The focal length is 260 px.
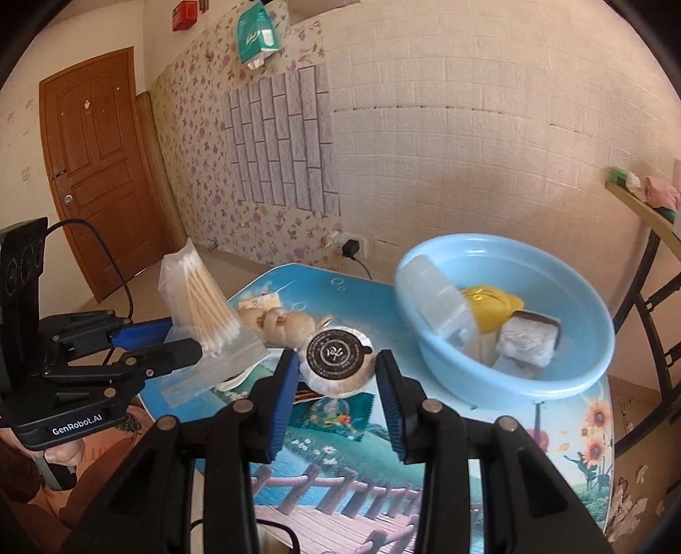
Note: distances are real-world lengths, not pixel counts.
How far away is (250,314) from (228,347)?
132 mm

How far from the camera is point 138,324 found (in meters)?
0.140

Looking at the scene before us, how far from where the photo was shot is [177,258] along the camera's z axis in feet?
0.522

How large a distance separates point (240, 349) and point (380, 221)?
80.0cm

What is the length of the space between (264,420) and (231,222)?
5.102 feet

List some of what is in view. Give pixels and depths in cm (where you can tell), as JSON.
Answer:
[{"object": "round wrapped soap", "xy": [339, 361], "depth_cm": 12.1}, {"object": "clear plastic box", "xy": [439, 299]}, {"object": "wrapped dark block", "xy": [528, 341], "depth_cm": 17.3}, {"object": "blue basin", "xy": [567, 375]}]

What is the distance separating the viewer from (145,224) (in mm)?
1731

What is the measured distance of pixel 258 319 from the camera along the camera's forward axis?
0.291 metres

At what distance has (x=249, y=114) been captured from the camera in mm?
948

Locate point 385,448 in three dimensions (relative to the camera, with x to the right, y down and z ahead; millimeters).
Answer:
(40, 151, 194)

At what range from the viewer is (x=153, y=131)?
1.430m

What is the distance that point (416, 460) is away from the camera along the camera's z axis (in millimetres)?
63

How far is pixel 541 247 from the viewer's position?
604 millimetres

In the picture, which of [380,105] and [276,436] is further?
[380,105]

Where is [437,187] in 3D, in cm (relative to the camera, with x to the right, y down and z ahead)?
(29.1, -27.3, 72.1)

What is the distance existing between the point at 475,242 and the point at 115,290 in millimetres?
2442

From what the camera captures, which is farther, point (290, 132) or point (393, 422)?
point (290, 132)

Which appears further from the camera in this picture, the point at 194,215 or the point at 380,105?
the point at 194,215
